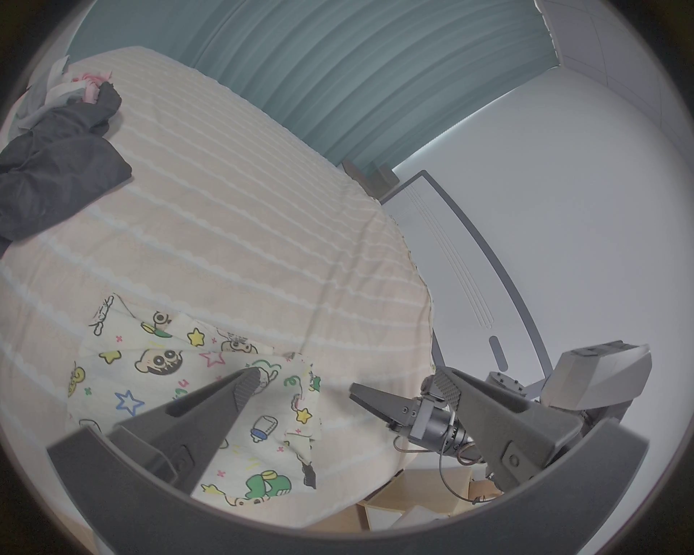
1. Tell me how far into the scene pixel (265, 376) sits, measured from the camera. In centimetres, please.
20.0 cm.
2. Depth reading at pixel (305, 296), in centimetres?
38.5 cm.
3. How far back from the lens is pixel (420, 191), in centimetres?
118.1 cm.
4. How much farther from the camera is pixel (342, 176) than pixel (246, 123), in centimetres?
47.0 cm.
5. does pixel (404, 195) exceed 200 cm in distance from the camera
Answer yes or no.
No.
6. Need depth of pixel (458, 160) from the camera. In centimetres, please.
103.9 cm.
